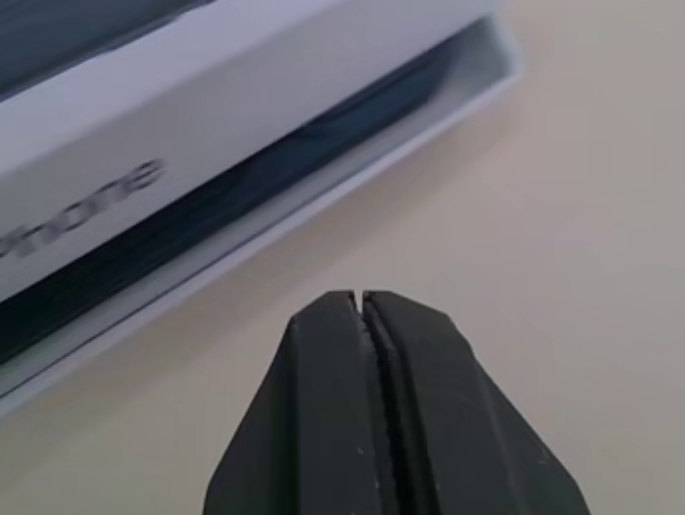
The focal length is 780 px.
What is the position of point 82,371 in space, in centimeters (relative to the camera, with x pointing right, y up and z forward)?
(-4.1, -1.8, 11.9)

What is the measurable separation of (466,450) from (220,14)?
70mm

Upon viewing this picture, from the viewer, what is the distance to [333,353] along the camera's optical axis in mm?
77

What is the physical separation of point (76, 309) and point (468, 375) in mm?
69

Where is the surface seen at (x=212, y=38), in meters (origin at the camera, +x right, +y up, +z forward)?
(-0.018, 0.030, 0.105)

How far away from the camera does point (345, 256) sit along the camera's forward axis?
15.2 centimetres

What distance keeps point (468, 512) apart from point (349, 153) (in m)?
0.101

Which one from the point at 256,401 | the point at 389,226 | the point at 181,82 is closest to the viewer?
the point at 256,401

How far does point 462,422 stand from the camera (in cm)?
6.9

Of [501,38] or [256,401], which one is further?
[501,38]

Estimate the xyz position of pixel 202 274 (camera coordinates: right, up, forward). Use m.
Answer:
(-0.024, -0.003, 0.133)

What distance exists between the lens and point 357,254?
0.153m

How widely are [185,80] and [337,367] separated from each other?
48mm

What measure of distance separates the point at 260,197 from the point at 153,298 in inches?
1.06

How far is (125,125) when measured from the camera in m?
0.100

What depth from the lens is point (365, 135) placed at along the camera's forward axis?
155 millimetres

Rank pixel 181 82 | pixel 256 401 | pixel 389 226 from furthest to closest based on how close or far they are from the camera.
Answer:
pixel 389 226 → pixel 181 82 → pixel 256 401

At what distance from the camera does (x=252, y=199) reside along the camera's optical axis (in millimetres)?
138

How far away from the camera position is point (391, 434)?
0.071m

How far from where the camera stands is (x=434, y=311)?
0.086 meters

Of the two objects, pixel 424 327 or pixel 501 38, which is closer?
pixel 424 327
